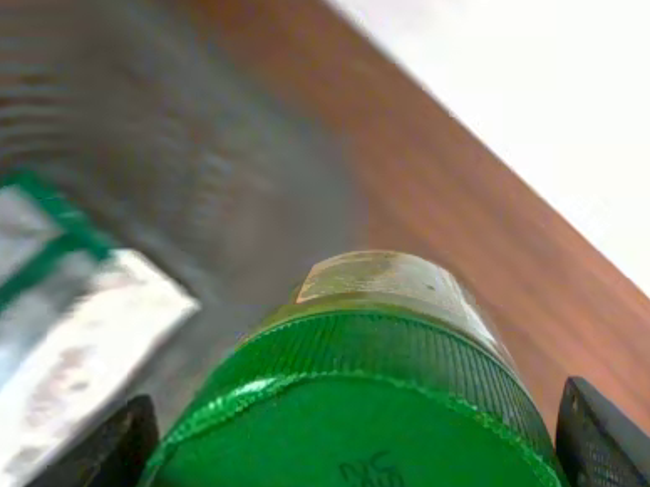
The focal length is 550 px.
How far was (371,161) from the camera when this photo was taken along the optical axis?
0.597m

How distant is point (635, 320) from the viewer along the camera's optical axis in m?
0.607

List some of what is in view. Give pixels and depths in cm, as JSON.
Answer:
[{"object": "green container", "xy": [359, 382], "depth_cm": 6.5}]

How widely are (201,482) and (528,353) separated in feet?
1.804

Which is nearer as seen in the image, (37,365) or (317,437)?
(317,437)

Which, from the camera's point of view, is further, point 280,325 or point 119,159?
point 119,159

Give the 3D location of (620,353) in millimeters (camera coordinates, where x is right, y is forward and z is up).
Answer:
(326, 589, -122)

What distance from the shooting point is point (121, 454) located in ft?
0.239

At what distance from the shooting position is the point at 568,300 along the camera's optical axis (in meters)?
0.596

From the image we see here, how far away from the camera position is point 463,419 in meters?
0.065

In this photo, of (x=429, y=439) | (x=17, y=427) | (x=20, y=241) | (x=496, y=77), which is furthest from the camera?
(x=496, y=77)

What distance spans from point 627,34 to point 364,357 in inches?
19.49

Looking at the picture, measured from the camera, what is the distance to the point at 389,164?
0.601 metres

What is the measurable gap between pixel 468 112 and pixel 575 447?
1.979 feet

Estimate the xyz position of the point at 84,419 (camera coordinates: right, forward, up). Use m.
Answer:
(-0.180, 0.415, -0.132)

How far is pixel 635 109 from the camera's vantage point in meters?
0.488

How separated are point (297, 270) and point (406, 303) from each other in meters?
0.451

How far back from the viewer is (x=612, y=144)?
1.732 ft
